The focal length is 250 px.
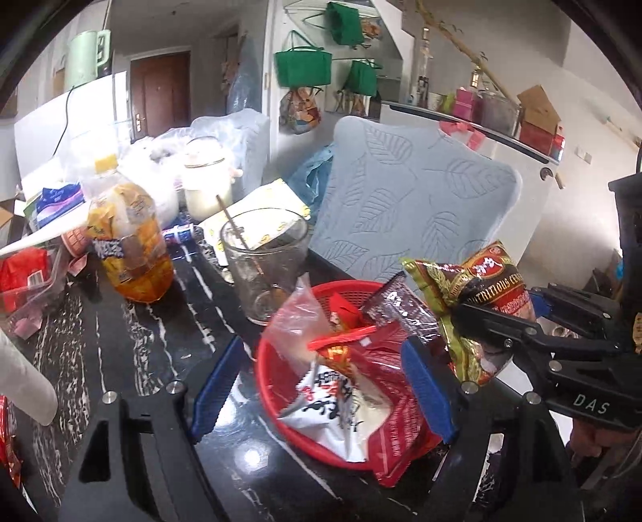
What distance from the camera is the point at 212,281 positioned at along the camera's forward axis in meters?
0.32

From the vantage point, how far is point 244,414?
190mm

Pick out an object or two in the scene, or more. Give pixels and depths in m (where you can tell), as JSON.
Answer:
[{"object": "glass jar", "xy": [263, 265]}, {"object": "dark marbled table", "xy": [133, 345], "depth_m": 0.223}]

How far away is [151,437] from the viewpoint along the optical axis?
0.15 meters

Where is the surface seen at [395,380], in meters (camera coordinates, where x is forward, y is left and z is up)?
(0.134, -0.046, -0.066)

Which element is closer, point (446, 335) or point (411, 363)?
point (411, 363)

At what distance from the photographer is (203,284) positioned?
0.32 meters

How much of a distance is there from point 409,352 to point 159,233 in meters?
0.30

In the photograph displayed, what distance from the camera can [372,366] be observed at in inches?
5.77

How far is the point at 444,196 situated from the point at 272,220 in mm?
362

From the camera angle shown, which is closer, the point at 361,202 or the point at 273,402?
the point at 273,402

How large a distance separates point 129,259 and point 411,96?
66.72 inches

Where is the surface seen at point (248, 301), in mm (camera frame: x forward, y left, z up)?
(247, 73, -31)

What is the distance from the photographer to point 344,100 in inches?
75.45

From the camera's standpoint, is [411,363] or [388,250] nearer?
[411,363]

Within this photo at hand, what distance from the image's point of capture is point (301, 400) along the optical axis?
13.9 centimetres

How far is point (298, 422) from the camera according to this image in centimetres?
13.1

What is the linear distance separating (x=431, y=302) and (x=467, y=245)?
0.37 m
